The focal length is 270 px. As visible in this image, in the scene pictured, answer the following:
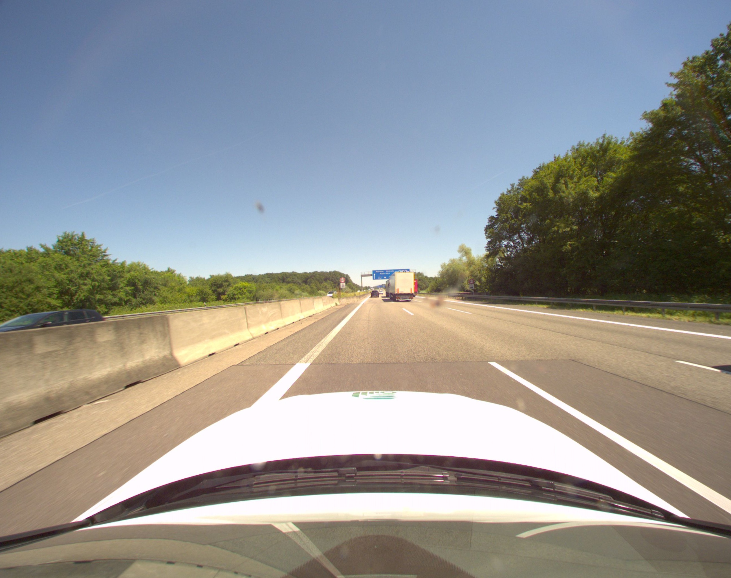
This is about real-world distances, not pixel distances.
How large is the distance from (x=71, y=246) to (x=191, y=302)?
19.2 m

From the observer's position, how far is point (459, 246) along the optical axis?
70400mm

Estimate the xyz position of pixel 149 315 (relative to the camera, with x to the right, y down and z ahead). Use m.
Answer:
(-4.45, 0.57, 5.52)

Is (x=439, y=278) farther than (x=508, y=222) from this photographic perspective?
Yes

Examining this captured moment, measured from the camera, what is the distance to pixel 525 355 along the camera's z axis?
6194 mm

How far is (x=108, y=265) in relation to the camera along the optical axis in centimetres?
4615

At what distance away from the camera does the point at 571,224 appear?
2255 cm

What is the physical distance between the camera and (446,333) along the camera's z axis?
9.48 meters

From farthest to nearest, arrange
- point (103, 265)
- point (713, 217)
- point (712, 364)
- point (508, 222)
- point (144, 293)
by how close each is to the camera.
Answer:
point (144, 293)
point (103, 265)
point (508, 222)
point (713, 217)
point (712, 364)

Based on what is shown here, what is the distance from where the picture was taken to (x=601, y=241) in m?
22.3

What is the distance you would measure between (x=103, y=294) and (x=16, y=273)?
11.5m

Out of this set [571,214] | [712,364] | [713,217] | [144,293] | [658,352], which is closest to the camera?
[712,364]

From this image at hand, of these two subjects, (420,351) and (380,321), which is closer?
(420,351)

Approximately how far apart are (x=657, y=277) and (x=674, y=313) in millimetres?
4673

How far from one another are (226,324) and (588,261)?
26328mm

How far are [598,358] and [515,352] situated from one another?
5.13 ft

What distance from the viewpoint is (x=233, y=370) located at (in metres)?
5.40

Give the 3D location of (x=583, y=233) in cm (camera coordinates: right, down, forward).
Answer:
(1816, -450, 2328)

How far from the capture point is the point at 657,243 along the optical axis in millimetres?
17280

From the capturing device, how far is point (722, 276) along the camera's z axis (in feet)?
47.2

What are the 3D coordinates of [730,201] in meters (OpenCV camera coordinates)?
(20.12, -4.76, 15.29)

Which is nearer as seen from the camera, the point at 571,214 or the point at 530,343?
the point at 530,343

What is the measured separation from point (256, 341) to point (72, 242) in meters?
53.7
